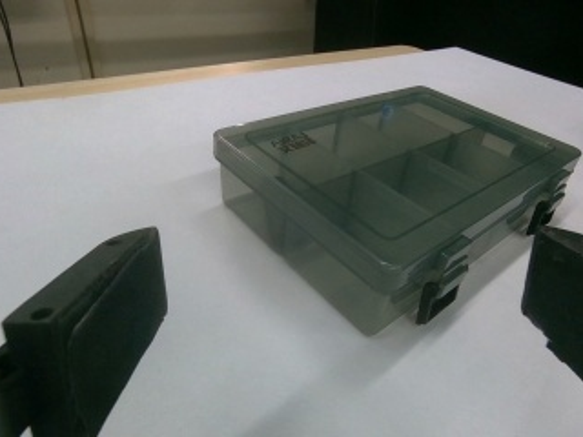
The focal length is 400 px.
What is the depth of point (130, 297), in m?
0.077
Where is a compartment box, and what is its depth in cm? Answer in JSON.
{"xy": [388, 192], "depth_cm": 19.6}
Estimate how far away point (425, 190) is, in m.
0.203
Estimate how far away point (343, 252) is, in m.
0.164
